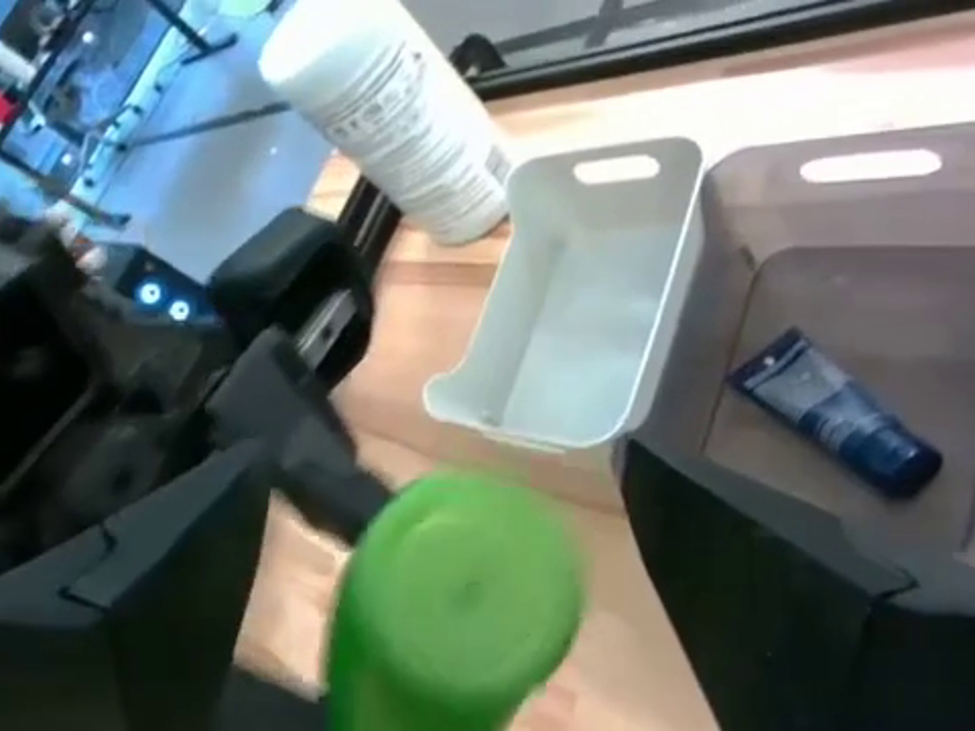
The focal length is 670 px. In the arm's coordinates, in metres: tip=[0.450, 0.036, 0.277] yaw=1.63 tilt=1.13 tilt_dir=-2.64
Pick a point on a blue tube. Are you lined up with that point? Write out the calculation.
Blue tube: at (833, 413)
Where the gripper would land if lowered vertically: (867, 680)
Gap right in the picture ~ 0.030 m (measured parallel to the ground, though from here the point appears left of the landing spot)
Gap up in the picture ~ 0.109 m
Picture right, in the arm's axes = (cos(yaw), sin(yaw)) = (cos(1.63), sin(1.63)) = (-0.059, 0.998)
Picture up, in the arm's axes = (-sin(yaw), cos(yaw)) = (-0.998, -0.059)
Move = gap right * picture right + gap up * picture up = 0.030 * (-0.059, 0.998) + 0.109 * (-0.998, -0.059) = (-0.111, 0.024) m
Target = tip + move = (0.450, 0.036) + (-0.111, 0.024) = (0.339, 0.060) m
Distance to move = sqrt((-0.111)**2 + 0.024**2) = 0.114 m
Lined up (within 0.02 m)? 0.114 >= 0.02, so no
